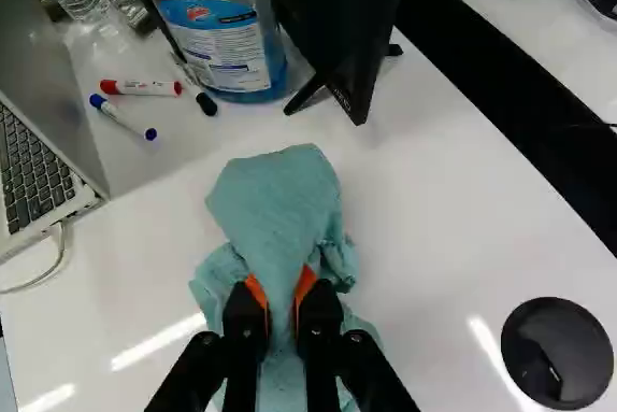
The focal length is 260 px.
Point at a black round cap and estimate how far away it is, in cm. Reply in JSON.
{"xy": [558, 353], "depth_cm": 20.8}
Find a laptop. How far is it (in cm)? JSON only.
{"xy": [20, 154], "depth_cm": 34.8}
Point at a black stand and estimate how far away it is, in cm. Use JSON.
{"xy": [338, 25], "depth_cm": 18.9}
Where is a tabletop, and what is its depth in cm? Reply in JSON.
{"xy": [434, 284], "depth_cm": 23.9}
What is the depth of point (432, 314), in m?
0.233
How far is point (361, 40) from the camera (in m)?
0.175
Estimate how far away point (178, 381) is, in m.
0.103
